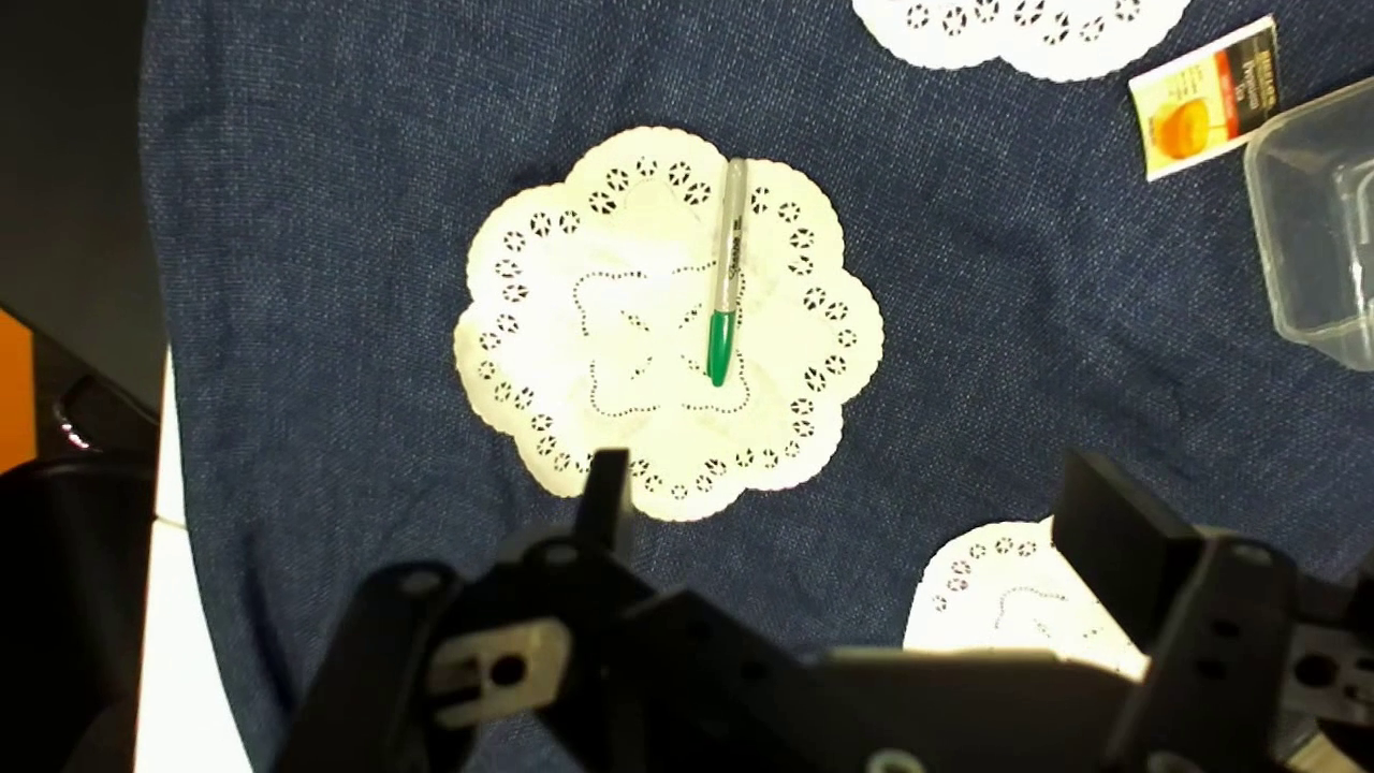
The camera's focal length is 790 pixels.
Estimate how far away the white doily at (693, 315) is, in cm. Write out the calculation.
True span ≈ 24.4 cm
Endpoints: (478, 413), (841, 248)
Span in pixels = √((841 − 478)² + (413 − 248)²) = 399 px
Distance = focal length × true span ÷ span in pixels = 790 × 24.4 ÷ 399 = 48.3 cm
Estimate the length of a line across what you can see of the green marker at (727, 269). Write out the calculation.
True span ≈ 13.4 cm
Endpoints: (716, 386), (738, 159)
Span in pixels = √((738 − 716)² + (386 − 159)²) = 228 px
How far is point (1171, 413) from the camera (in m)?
0.467
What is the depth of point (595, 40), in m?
0.400
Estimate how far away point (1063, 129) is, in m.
0.399
